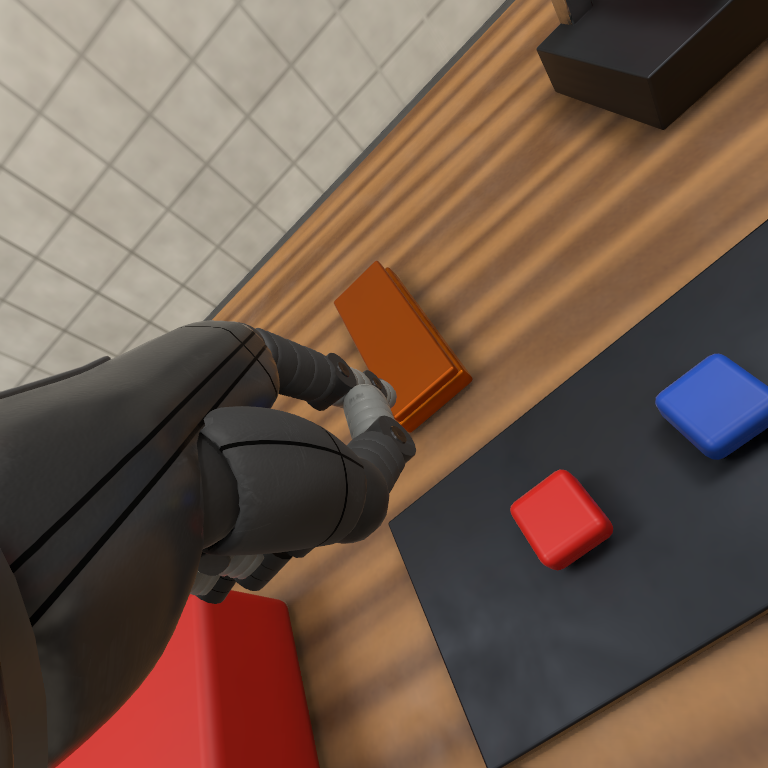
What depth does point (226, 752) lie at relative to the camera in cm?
28.2

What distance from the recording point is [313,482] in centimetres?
8.4

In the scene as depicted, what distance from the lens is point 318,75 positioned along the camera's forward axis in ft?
7.60

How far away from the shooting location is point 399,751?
0.30 meters

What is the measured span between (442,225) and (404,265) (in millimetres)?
56

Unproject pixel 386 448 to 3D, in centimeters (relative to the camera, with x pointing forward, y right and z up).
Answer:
(12.3, 0.1, -1.6)

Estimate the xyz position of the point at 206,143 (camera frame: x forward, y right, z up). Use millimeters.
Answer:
(2341, -841, 1139)

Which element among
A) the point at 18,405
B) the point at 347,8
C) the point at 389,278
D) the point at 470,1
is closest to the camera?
the point at 18,405

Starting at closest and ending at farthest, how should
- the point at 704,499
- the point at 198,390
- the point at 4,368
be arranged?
the point at 198,390, the point at 704,499, the point at 4,368

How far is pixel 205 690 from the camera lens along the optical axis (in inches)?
11.92

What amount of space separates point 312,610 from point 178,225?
100.76 inches

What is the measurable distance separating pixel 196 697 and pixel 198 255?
8.760 feet

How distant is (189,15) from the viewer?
2031mm

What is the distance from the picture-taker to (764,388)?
0.774 feet

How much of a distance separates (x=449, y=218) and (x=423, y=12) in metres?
2.37

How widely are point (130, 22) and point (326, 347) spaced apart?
223.2 centimetres

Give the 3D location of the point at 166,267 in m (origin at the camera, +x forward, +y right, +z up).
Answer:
(2.645, -1.164, 0.623)

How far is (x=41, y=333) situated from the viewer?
2647 mm

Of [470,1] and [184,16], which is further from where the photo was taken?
[470,1]

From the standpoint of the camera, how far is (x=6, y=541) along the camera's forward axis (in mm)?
48

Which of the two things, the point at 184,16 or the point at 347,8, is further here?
the point at 347,8

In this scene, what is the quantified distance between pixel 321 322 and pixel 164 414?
50.9cm

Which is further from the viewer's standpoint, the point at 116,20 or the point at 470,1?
the point at 470,1
